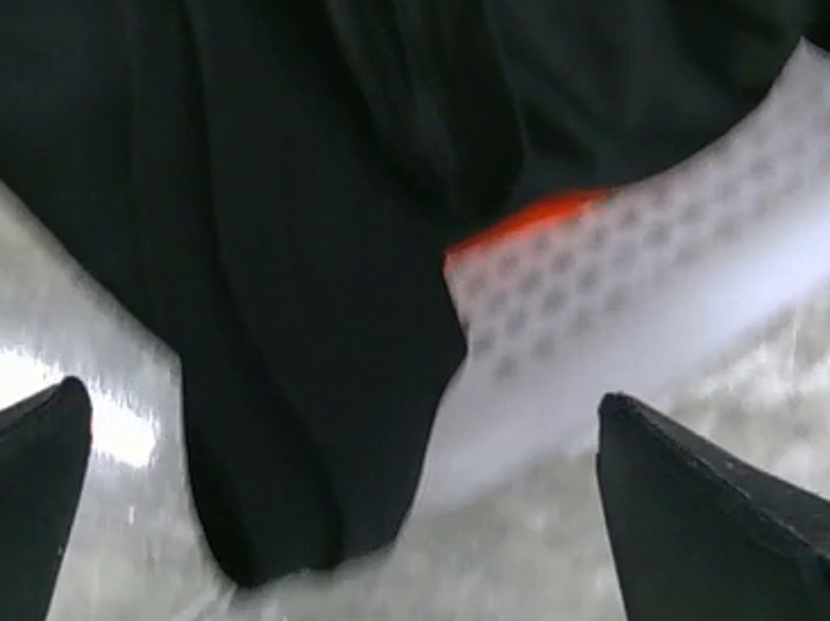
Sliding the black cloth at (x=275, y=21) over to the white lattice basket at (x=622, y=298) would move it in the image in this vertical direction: down.
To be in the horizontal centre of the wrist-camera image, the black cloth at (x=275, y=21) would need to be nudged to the right.
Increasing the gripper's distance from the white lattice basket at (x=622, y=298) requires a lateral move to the left.
